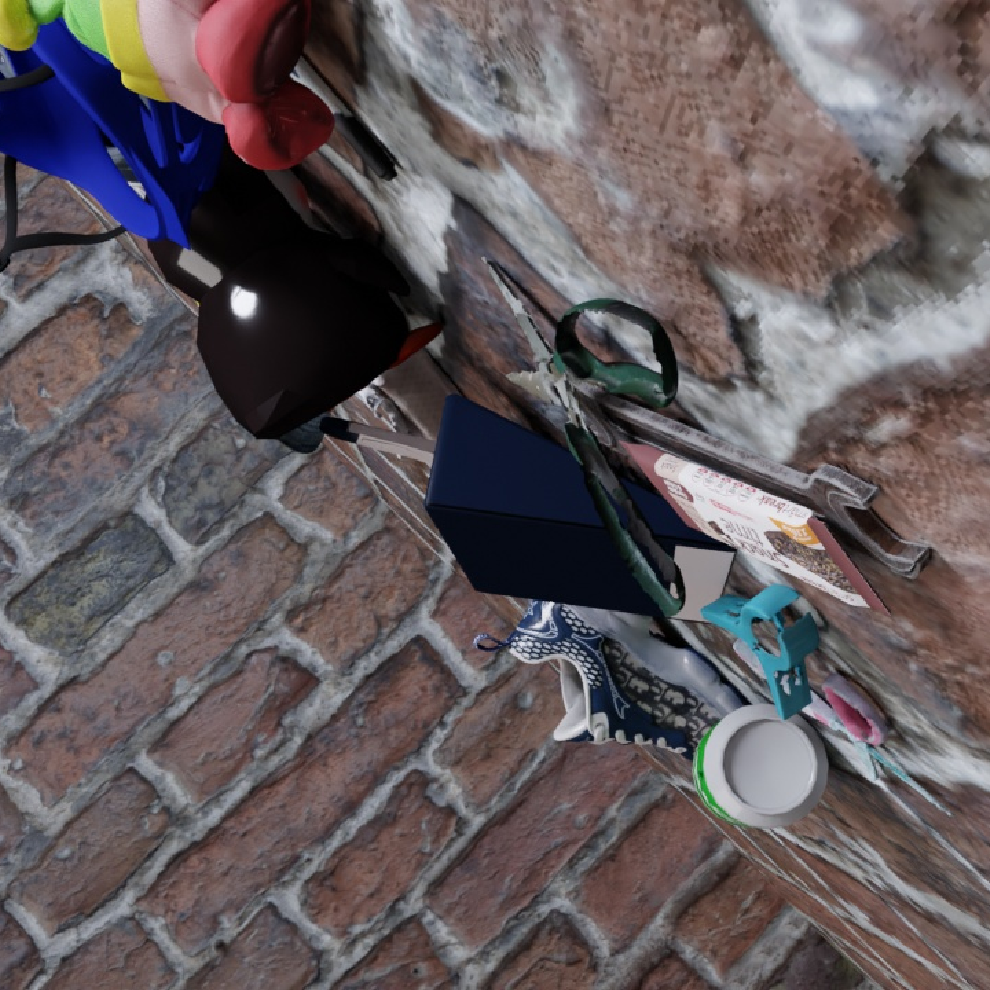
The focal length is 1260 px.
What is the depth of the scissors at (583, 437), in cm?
57.6
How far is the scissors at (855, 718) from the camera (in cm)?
78.2
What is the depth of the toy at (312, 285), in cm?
77.9
